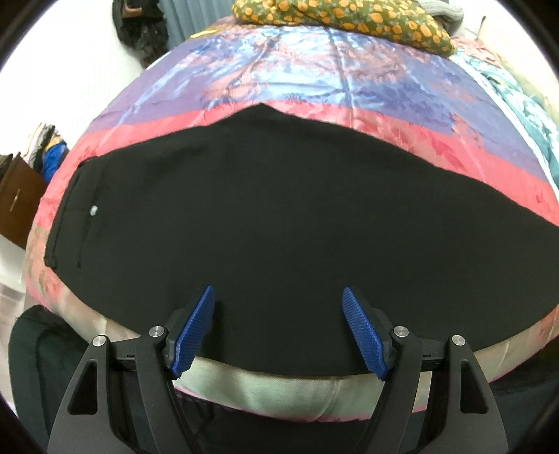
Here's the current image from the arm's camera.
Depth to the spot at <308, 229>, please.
It's roughly 15.4 cm from the lens.

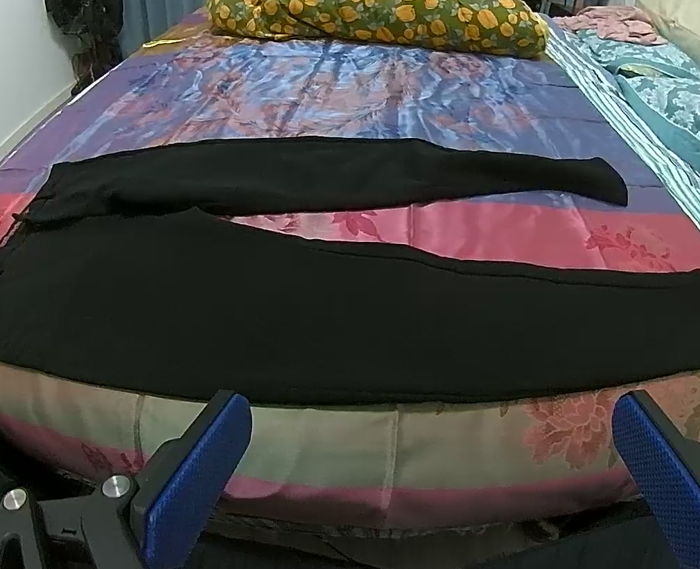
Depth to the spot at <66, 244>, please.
It's roughly 42.5 cm from the lens.

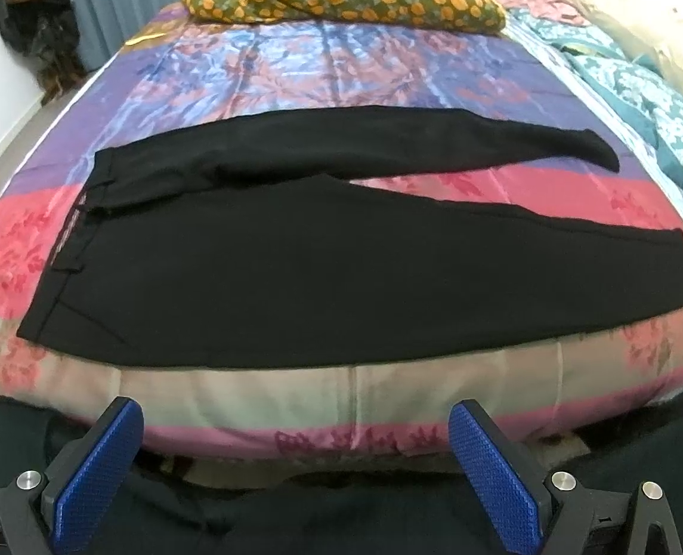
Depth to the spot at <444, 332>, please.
It's roughly 30.2 cm from the lens.

